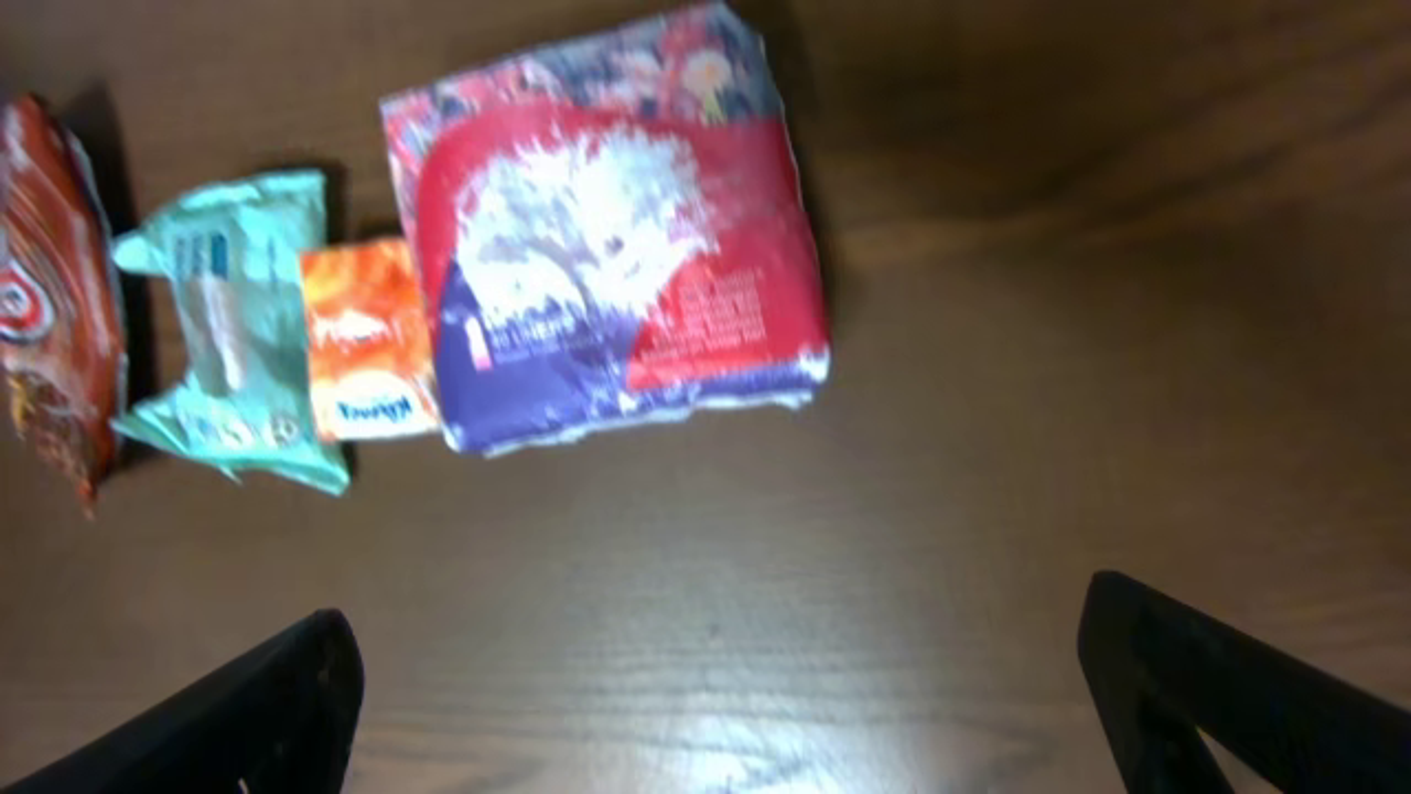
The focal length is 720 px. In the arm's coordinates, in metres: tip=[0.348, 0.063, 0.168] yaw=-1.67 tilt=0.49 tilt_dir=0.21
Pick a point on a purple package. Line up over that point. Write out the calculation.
Purple package: at (596, 175)
Where the gripper would land: (775, 501)
Offset right in the image ~ -0.052 m
Offset up in the image ~ 0.106 m
Image right, in the arm's axes = (cos(yaw), sin(yaw)) = (cos(-1.67), sin(-1.67)) = (-0.099, -0.995)
Image up, in the arm's axes = (-sin(yaw), cos(yaw)) = (0.995, -0.099)
Move = offset right * image right + offset up * image up = -0.052 * (-0.099, -0.995) + 0.106 * (0.995, -0.099) = (0.111, 0.041) m
Target = tip + move = (0.348, 0.063) + (0.111, 0.041) = (0.459, 0.104) m
Distance to move = sqrt(0.111**2 + 0.041**2) = 0.118 m
Lined up already (within 0.02 m)? 0.118 >= 0.02, so no
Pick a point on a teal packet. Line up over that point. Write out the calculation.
Teal packet: at (223, 241)
Where the gripper would land: (775, 501)
Offset right in the image ~ -0.205 m
Offset up in the image ~ 0.097 m
Image right, in the arm's axes = (cos(yaw), sin(yaw)) = (cos(-1.67), sin(-1.67)) = (-0.099, -0.995)
Image up, in the arm's axes = (-sin(yaw), cos(yaw)) = (0.995, -0.099)
Move = offset right * image right + offset up * image up = -0.205 * (-0.099, -0.995) + 0.097 * (0.995, -0.099) = (0.117, 0.194) m
Target = tip + move = (0.348, 0.063) + (0.117, 0.194) = (0.465, 0.257) m
Distance to move = sqrt(0.117**2 + 0.194**2) = 0.227 m
Lined up already (within 0.02 m)? 0.227 >= 0.02, so no
